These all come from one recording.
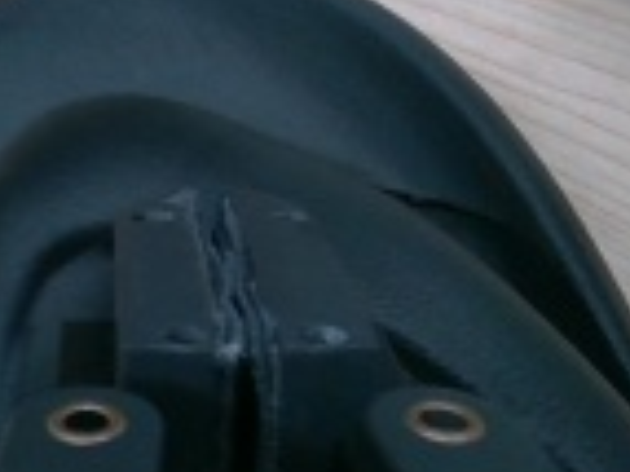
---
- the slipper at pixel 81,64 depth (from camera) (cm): 18
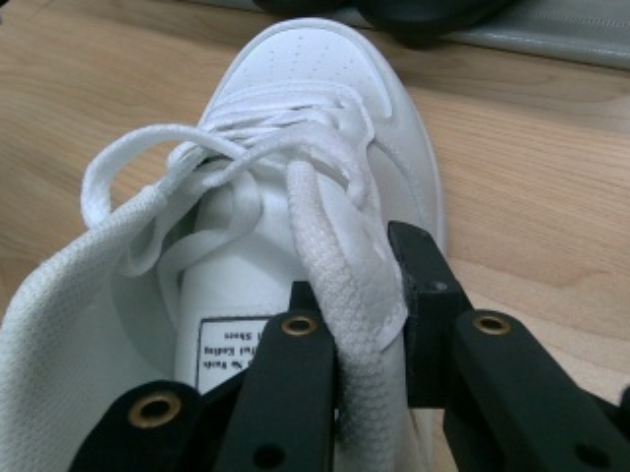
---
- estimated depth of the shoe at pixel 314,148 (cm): 11
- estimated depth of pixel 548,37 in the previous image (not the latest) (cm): 20
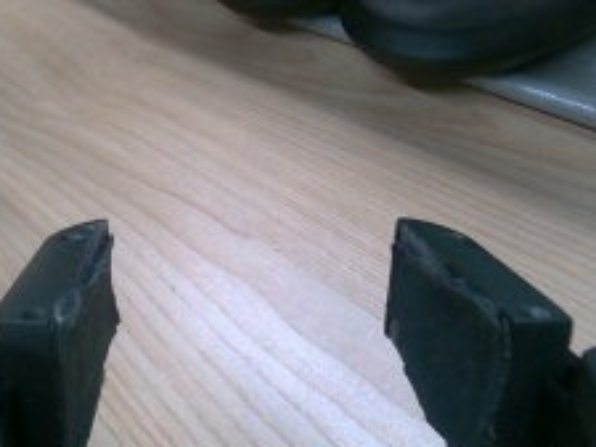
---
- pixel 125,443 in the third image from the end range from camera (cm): 7
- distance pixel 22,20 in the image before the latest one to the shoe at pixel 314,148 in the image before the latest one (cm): 48
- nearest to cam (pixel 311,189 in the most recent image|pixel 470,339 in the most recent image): pixel 470,339 in the most recent image
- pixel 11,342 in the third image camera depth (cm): 6
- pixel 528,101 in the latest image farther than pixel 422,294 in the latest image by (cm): 14
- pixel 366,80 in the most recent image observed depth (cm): 26
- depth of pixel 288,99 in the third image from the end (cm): 18
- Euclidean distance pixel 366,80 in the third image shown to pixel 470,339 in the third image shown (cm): 20
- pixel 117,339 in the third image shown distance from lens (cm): 20
